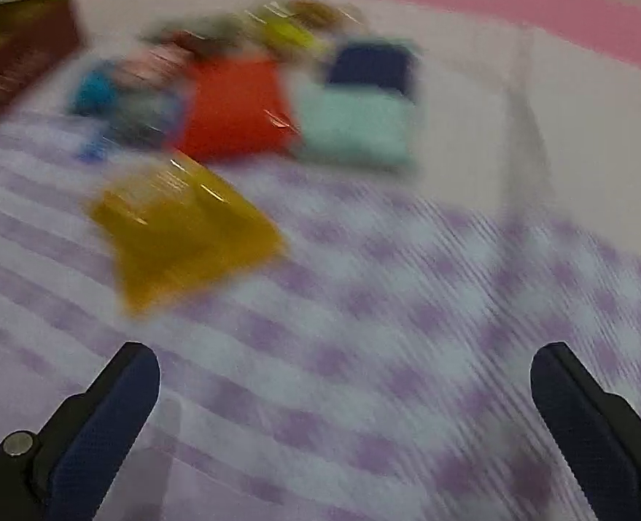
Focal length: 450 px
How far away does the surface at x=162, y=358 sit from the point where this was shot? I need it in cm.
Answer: Looks like 14.3 cm.
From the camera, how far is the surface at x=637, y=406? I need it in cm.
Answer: Around 11.9 cm.
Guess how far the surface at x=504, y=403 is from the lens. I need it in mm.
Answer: Roughly 124 mm from the viewpoint.
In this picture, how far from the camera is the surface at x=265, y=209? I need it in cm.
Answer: The surface at x=265, y=209 sits about 18.4 cm away.
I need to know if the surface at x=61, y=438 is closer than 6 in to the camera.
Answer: Yep
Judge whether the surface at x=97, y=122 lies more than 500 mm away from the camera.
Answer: Nope
